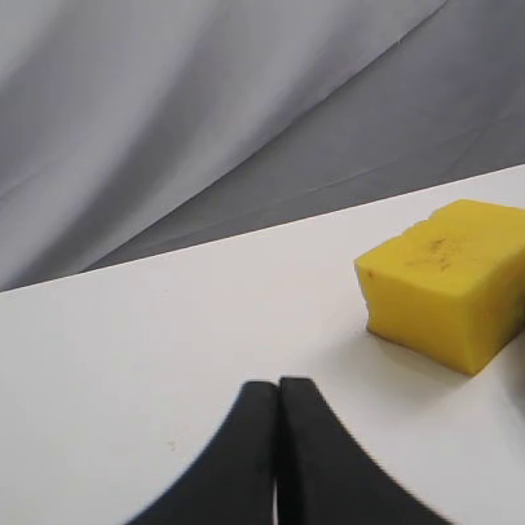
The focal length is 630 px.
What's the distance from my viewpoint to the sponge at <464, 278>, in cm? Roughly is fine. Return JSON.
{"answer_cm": 39}
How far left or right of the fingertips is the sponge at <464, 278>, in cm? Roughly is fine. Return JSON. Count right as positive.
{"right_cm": 12}
